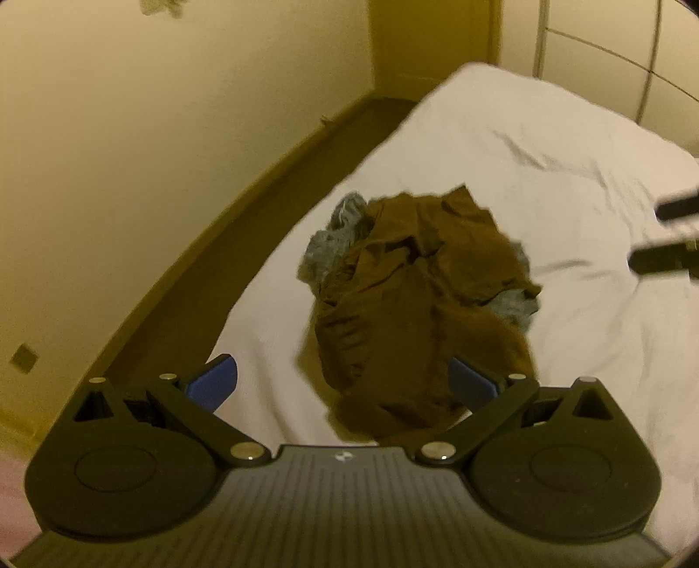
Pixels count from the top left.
1. How far off is point [422, 210] from whoever took this picture?
36.7 centimetres
2. Identify the one closer to the camera: point [413, 282] or point [282, 306].
Point [413, 282]
3. Say whether point [491, 56] sits closer to the lens than point [134, 335] does.
Nope
4. Depth ordering question: point [474, 21] in front of point [401, 257] relative to the camera?
Nope
5. Distance from point [134, 335] to point [282, 306]?
120.1 centimetres
6. Not the pixel distance, the real one: how far is point [413, 282] from point [474, 21]?
212.1 centimetres
